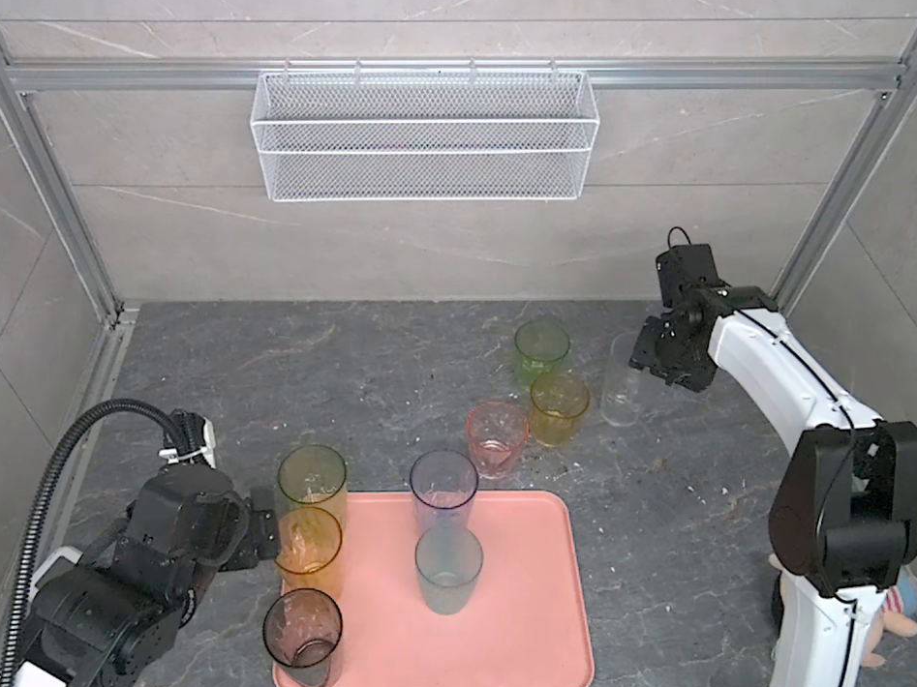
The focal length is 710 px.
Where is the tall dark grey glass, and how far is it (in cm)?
(302, 638), 83.4 cm
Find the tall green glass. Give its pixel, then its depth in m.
(303, 473), 0.875 m
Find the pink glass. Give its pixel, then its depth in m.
(496, 437), 1.044 m
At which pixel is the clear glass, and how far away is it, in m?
(622, 396), 1.017 m
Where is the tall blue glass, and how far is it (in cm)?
(436, 475), 85.3 cm
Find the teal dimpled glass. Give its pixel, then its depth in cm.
(448, 560), 90.8 cm
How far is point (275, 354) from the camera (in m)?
1.167
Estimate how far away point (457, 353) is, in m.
1.174
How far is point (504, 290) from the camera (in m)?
1.245
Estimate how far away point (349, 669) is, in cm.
84.5
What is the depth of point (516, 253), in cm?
119.4
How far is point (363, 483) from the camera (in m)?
1.009
